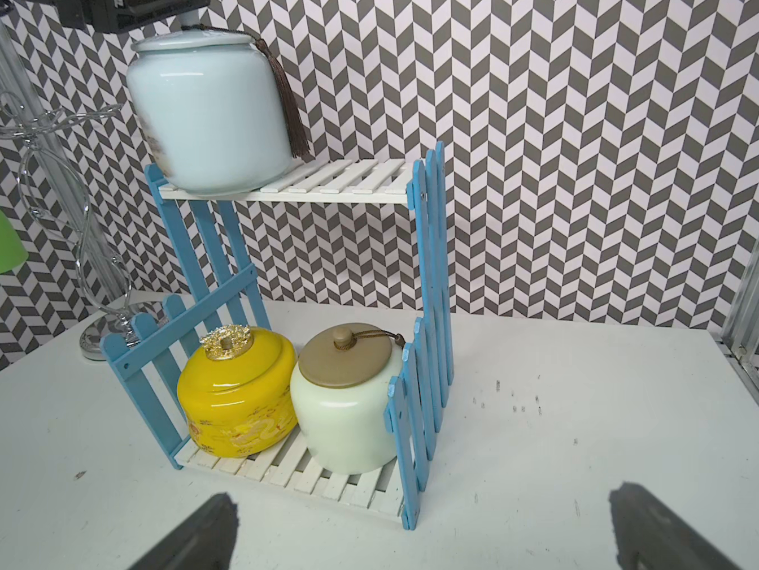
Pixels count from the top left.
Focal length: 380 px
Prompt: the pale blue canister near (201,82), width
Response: 12.2 cm

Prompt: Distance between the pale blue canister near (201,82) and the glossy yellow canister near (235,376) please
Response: 25.7 cm

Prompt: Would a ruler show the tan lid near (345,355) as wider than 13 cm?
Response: no

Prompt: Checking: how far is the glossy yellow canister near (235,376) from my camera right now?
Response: 38.9 cm

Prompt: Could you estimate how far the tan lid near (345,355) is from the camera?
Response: 38.2 cm

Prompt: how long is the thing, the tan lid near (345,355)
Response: 11.5 cm

